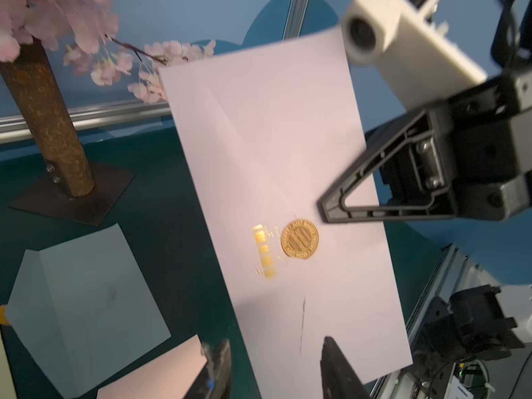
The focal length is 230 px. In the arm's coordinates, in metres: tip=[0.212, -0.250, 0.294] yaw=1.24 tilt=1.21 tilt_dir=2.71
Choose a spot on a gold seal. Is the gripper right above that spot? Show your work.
Gold seal: pixel (300, 239)
Where the gripper would land: (250, 370)
Error right in the picture ≈ 0.015 m
Error up in the picture ≈ 0.053 m
Picture right, in the arm's axes = (cos(yaw), sin(yaw)) = (cos(1.24), sin(1.24)) = (0.325, 0.946)
Picture up, in the arm's axes = (-sin(yaw), cos(yaw)) = (-0.946, 0.325)
Move = error right * picture right + error up * picture up = 0.015 * (0.325, 0.946) + 0.053 * (-0.946, 0.325) = (-0.045, 0.031) m
Target = tip + move = (0.212, -0.250) + (-0.045, 0.031) = (0.167, -0.219) m
Distance to move = sqrt((-0.045)^2 + 0.031^2) = 0.055 m
Lined up (within 0.02 m)? 0.055 >= 0.02, so no
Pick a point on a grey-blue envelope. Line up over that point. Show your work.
Grey-blue envelope: pixel (88, 309)
Where the gripper would land: (250, 370)
Error right in the picture ≈ -0.199 m
Error up in the picture ≈ 0.095 m
Picture right, in the arm's axes = (cos(yaw), sin(yaw)) = (cos(1.24), sin(1.24)) = (0.325, 0.946)
Picture up, in the arm's axes = (-sin(yaw), cos(yaw)) = (-0.946, 0.325)
Move = error right * picture right + error up * picture up = -0.199 * (0.325, 0.946) + 0.095 * (-0.946, 0.325) = (-0.155, -0.157) m
Target = tip + move = (0.212, -0.250) + (-0.155, -0.157) = (0.057, -0.407) m
Distance to move = sqrt((-0.155)^2 + (-0.157)^2) = 0.221 m
Lined up before moving (within 0.02 m)? 0.221 >= 0.02, so no
